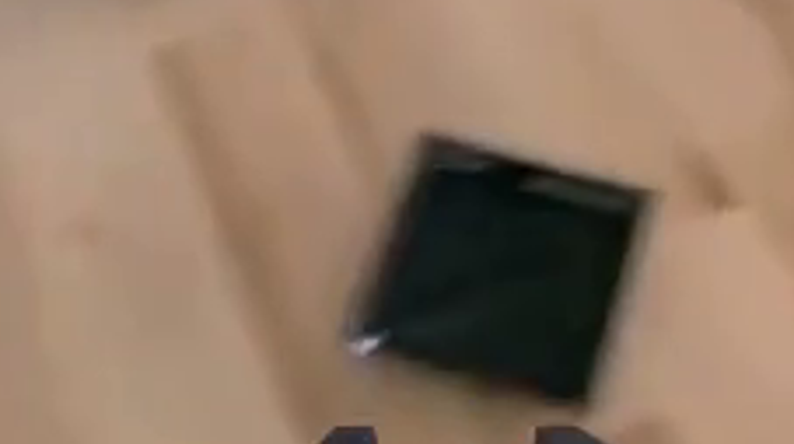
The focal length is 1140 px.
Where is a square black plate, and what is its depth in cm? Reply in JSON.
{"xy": [491, 298], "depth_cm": 28.6}
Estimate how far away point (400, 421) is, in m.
0.287
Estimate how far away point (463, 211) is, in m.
0.295
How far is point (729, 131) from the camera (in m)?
0.311
